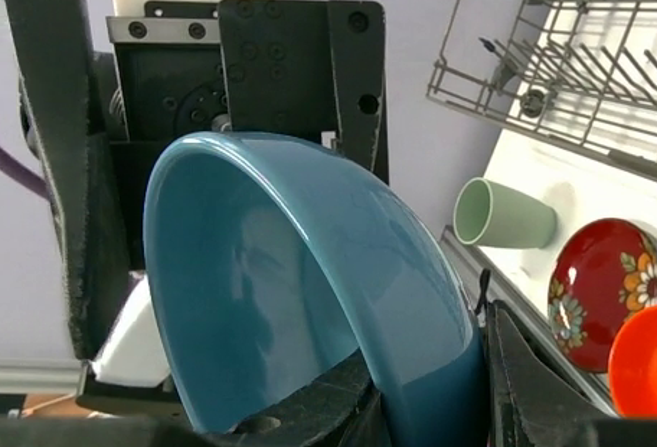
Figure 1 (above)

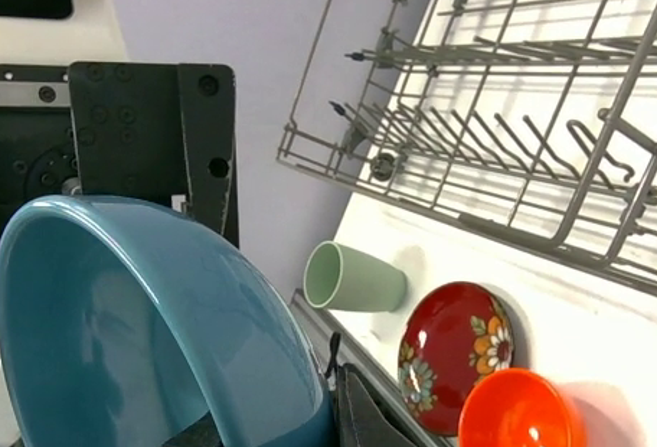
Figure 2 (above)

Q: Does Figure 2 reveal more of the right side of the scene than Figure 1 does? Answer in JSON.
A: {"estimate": "yes"}
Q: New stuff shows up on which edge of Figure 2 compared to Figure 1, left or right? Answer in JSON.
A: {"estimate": "right"}
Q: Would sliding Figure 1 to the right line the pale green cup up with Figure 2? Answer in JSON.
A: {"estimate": "no"}
